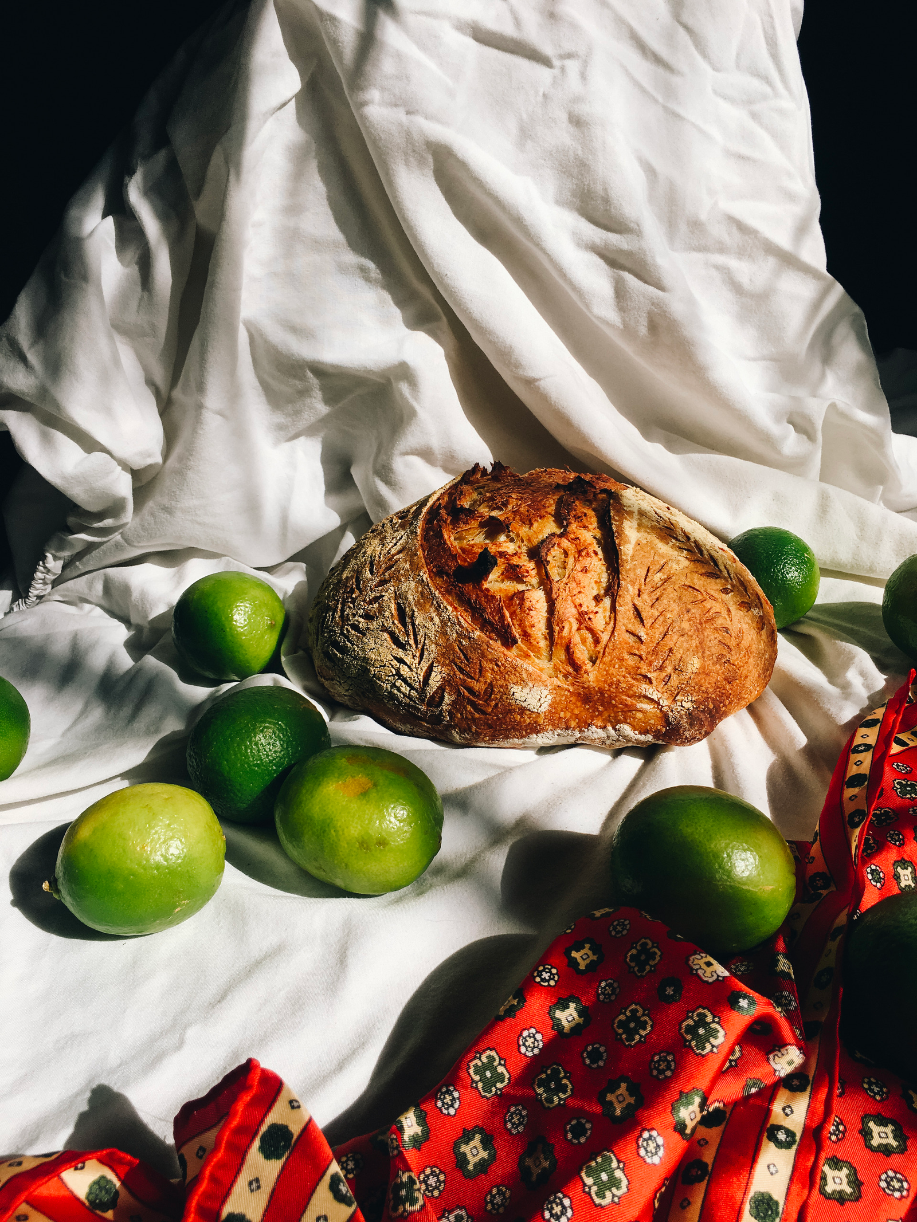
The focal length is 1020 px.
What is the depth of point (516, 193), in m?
0.486
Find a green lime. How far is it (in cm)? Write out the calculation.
Pixel: (704, 868)
Edge pixels: (619, 824), (787, 912)
Span in the image = √((787 - 619)² + (912 - 824)²) = 190 px
Actual span ≈ 6.3 cm
Depth = focal length × actual span / span in the image = 1020 × 6.3 / 190 = 33.8 cm
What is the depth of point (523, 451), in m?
0.570
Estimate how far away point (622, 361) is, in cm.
53.6
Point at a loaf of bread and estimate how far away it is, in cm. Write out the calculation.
Pixel: (544, 617)
Edge pixels: (313, 610), (772, 625)
Span in the image = √((772 - 313)² + (625 - 610)²) = 459 px
Actual span ≈ 19.8 cm
Depth = focal length × actual span / span in the image = 1020 × 19.8 / 459 = 44.0 cm
